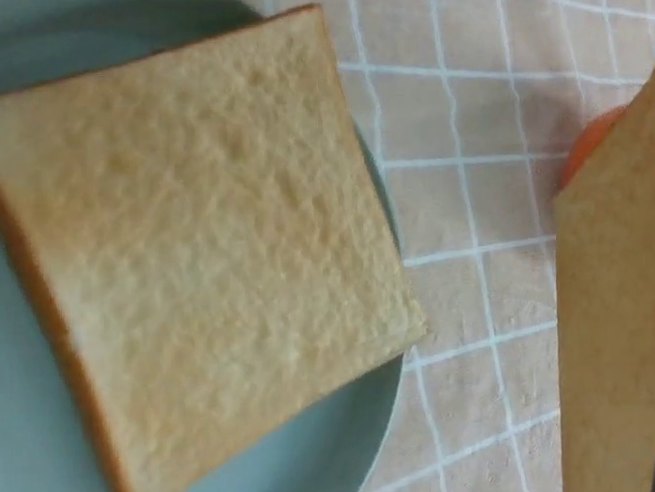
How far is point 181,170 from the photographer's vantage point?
0.855ft

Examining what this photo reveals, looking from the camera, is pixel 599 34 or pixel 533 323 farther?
pixel 599 34

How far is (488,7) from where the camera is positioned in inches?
17.69

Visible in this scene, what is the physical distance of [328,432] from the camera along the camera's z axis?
31.2 centimetres

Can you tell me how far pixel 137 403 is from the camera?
243 millimetres

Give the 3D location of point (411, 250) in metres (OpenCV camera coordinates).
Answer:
(0.036, 0.002, 0.382)

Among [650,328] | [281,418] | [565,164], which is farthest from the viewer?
[565,164]

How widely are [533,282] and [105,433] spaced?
0.844 feet

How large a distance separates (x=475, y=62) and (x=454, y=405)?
0.166 meters

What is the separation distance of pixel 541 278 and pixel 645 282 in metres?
0.318

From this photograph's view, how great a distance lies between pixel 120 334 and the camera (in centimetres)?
24.3

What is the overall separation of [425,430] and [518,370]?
7.3cm

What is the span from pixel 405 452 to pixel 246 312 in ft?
0.402

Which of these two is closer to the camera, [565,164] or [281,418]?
[281,418]

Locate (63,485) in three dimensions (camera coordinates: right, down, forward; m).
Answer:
(-0.073, 0.067, 0.257)

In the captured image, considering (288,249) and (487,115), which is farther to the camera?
(487,115)

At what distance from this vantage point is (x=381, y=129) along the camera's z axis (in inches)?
15.04

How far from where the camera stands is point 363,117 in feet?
1.232

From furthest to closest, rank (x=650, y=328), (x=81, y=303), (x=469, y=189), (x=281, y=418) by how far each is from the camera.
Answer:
1. (x=469, y=189)
2. (x=281, y=418)
3. (x=81, y=303)
4. (x=650, y=328)

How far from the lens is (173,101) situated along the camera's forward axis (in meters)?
0.261

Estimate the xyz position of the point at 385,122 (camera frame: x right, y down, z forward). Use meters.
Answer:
(0.025, -0.052, 0.385)

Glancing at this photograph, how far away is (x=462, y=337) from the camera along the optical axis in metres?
0.396

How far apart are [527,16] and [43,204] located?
313mm
